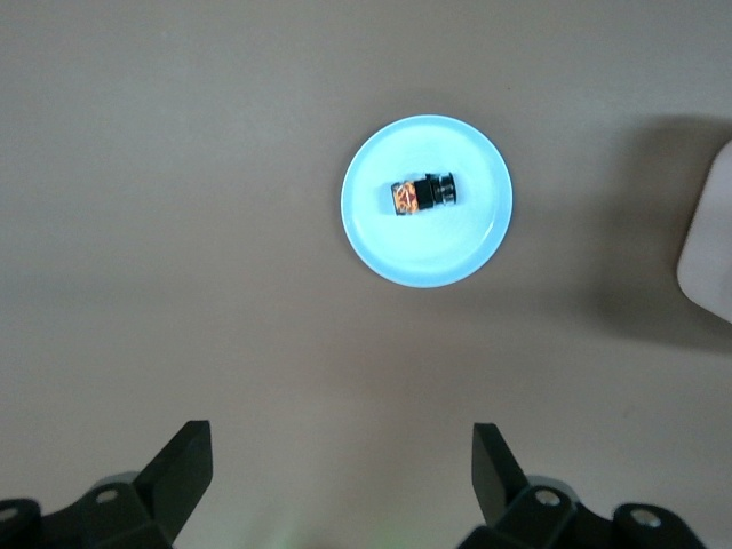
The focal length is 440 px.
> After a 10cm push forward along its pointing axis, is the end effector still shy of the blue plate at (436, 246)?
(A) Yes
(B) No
A
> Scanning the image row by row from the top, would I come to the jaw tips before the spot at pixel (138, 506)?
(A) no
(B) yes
B
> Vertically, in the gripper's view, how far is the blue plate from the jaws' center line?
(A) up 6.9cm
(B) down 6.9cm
A
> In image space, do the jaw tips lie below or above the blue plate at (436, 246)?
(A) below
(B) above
A
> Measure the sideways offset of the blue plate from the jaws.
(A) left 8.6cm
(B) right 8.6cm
B
